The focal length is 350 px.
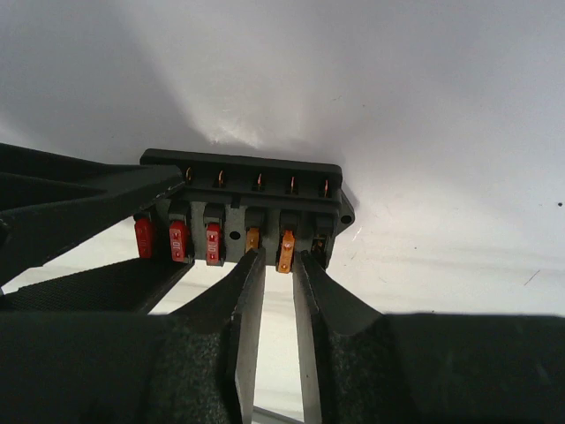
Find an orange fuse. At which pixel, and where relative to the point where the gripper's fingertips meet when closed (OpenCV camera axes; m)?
[285,251], offset (0.006, -0.002, -0.001)

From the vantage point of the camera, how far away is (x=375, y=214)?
0.584ft

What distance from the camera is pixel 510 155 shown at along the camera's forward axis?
15.5 centimetres

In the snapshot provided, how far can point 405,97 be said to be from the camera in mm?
142

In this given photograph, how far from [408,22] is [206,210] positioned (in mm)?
105

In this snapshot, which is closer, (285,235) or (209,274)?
(285,235)

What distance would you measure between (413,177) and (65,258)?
0.206 meters

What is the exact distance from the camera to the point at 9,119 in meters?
0.157

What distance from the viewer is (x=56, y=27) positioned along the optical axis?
0.133 meters

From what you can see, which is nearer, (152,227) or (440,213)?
(152,227)

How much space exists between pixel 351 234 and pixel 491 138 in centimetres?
7.9

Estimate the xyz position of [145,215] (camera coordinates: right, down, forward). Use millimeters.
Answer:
(-59, 0, 147)

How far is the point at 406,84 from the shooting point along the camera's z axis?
139 millimetres

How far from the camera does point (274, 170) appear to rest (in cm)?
15.3

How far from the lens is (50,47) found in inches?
5.41

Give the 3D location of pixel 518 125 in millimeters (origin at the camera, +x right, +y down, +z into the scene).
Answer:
(100, -38, 147)

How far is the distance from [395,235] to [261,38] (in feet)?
0.385

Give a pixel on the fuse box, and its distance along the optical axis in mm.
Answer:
(243, 199), 148 mm

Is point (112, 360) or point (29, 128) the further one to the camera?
point (29, 128)
